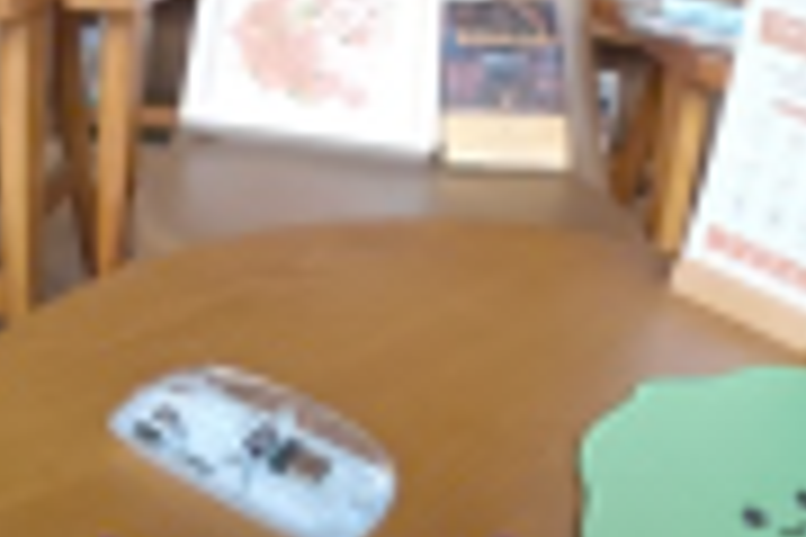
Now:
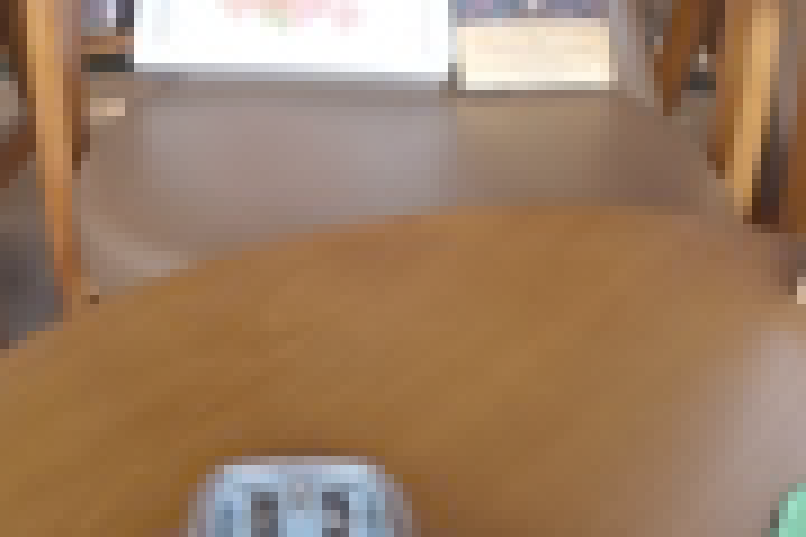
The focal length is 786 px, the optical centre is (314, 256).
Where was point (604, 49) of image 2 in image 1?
[562, 139]
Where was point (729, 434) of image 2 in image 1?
[603, 350]
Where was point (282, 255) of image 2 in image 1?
[309, 232]
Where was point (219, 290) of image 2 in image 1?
[267, 247]
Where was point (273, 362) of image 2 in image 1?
[303, 286]
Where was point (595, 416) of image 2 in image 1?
[511, 331]
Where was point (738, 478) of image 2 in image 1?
[606, 372]
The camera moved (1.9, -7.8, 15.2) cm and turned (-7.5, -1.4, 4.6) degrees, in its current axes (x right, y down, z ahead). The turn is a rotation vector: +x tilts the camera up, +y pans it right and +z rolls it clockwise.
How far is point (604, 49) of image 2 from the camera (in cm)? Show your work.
Same point in image 1: (562, 139)
Lens distortion: too large to triangulate
Estimated depth ≈ 72.0 cm
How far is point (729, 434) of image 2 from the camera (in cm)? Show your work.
Same point in image 1: (603, 350)
Lens distortion: too large to triangulate
Estimated depth ≈ 24.6 cm
